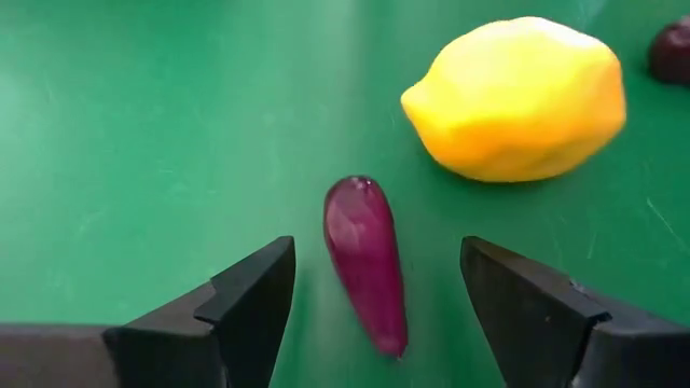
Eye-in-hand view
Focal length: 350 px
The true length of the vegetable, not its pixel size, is 56mm.
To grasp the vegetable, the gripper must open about 20mm.
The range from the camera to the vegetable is 109mm.
